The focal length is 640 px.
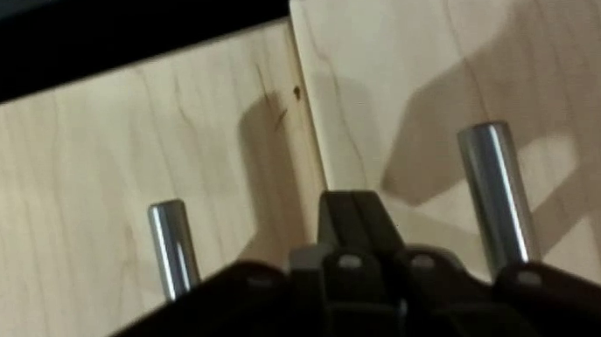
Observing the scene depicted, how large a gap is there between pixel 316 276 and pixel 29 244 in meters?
0.145

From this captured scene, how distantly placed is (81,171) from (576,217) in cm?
15.9

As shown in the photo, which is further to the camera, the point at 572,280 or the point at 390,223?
the point at 390,223

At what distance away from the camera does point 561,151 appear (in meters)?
0.179

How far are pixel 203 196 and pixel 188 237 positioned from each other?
2.8 centimetres

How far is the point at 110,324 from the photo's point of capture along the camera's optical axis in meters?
0.224

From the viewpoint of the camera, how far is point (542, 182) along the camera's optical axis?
0.592 feet

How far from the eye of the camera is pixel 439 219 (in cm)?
18.6

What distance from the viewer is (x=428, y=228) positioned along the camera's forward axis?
187mm

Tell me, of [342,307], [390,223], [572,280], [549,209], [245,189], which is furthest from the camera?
[245,189]

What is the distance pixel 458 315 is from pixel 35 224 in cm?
17.6

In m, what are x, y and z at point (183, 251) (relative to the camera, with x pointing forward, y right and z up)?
(0.187, -0.035, -0.025)

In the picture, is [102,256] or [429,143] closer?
[429,143]

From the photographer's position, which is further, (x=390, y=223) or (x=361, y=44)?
(x=361, y=44)

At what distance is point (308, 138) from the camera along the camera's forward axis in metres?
0.208

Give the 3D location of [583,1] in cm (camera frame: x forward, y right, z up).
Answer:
(17.9, 7.4, 4.4)

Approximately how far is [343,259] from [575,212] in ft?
0.266

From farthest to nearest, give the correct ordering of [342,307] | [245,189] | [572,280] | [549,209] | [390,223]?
1. [245,189]
2. [549,209]
3. [390,223]
4. [572,280]
5. [342,307]

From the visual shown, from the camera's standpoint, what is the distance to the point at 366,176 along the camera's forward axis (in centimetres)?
19.0

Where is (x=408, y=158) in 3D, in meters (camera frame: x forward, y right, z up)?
(0.188, 0.030, 0.003)

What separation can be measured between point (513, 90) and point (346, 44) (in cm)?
4.7

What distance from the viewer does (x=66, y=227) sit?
228 millimetres

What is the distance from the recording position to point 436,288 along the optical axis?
0.397 feet
